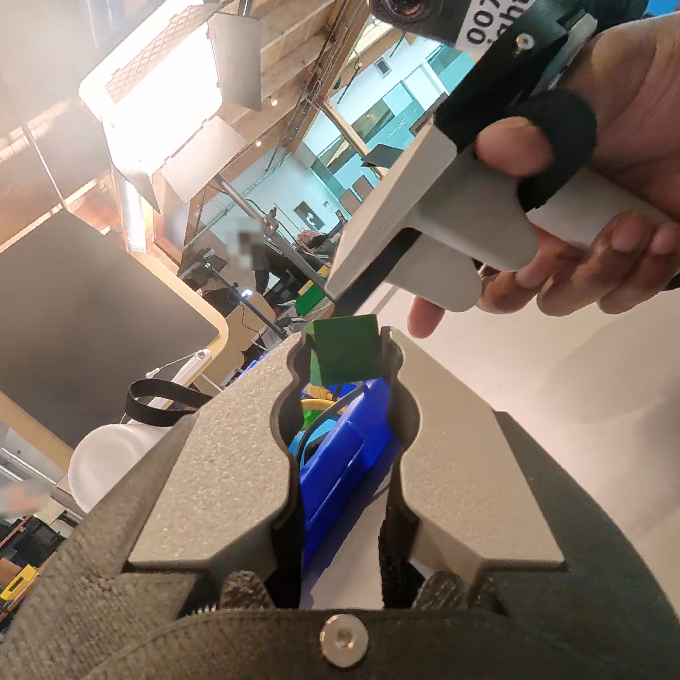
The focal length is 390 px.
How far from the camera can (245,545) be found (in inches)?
2.49

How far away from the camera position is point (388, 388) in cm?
30.9

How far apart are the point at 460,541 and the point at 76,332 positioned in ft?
2.42

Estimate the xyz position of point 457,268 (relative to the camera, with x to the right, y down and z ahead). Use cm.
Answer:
(5.9, -3.4, 19.8)

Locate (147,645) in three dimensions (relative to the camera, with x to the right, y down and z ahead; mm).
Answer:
(-24, 39, 47)

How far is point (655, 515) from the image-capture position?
5.45 inches

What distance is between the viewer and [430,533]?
6.5 centimetres

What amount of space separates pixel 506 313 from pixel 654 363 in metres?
0.07

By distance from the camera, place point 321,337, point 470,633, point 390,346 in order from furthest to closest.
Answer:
point 321,337, point 390,346, point 470,633

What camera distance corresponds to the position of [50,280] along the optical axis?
0.68 meters

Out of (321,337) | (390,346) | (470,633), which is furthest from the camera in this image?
(321,337)

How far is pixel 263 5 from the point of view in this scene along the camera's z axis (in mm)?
4912

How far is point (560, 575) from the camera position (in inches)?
2.27

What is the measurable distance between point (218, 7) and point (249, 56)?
134mm

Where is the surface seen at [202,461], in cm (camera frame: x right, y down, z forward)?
(-2.8, 2.6, 8.0)

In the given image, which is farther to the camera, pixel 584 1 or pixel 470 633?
pixel 584 1

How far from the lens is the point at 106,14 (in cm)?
238.5

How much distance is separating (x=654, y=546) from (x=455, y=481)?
0.378 ft

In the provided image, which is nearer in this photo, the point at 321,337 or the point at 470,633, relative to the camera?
the point at 470,633

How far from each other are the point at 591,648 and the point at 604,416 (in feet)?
0.56

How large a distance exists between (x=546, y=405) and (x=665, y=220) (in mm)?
105

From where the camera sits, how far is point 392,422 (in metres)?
0.11
